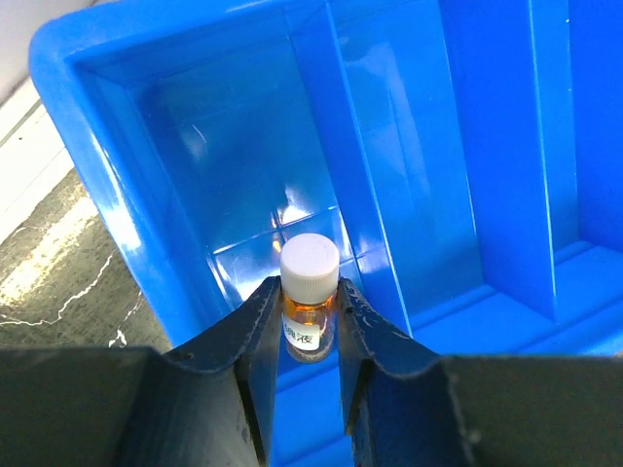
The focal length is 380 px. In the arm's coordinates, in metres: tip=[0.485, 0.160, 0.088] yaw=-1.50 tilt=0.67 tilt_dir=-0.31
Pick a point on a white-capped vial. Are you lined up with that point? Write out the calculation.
White-capped vial: pixel (310, 257)
Going straight down, the gripper lands at: (308, 286)
Error right in the picture ~ -0.004 m
Error up in the picture ~ 0.017 m
Picture right, in the arm's axes = (cos(yaw), sin(yaw)) = (cos(-1.50), sin(-1.50)) = (0.071, -0.997)
Picture up, in the arm's axes = (-sin(yaw), cos(yaw)) = (0.997, 0.071)
Move = error right * picture right + error up * picture up = -0.004 * (0.071, -0.997) + 0.017 * (0.997, 0.071) = (0.017, 0.005) m
Target = tip + move = (0.485, 0.160) + (0.017, 0.005) = (0.502, 0.165) m
Distance to move = sqrt(0.017**2 + 0.005**2) = 0.018 m
Lined up (within 0.02 m)? 0.018 < 0.02, so yes
